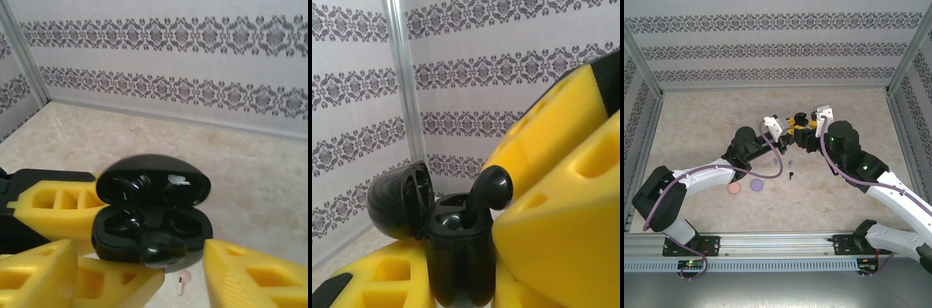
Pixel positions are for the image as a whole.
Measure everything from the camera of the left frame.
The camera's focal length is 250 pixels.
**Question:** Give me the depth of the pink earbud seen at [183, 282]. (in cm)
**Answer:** The camera is 37.4 centimeters from the pink earbud seen at [183, 282].

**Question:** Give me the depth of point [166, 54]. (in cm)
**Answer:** The camera is 58.6 centimeters from point [166, 54].

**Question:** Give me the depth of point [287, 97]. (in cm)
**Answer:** The camera is 53.4 centimeters from point [287, 97].

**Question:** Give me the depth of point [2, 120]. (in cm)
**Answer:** The camera is 75.9 centimeters from point [2, 120].

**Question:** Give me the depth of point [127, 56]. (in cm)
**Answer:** The camera is 63.3 centimeters from point [127, 56].

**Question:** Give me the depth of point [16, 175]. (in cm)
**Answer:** The camera is 11.7 centimeters from point [16, 175].

